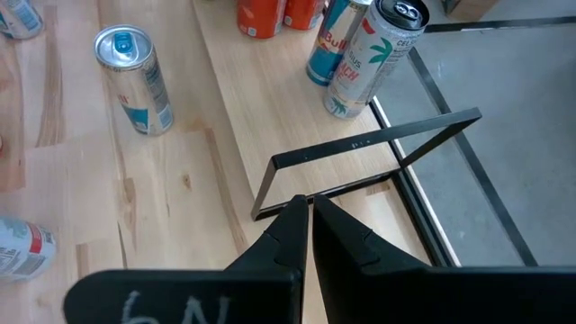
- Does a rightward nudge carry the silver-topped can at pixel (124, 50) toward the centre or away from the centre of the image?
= toward the centre
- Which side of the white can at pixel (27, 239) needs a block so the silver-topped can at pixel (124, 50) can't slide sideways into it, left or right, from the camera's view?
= right
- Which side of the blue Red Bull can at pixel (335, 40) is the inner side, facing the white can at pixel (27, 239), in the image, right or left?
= left
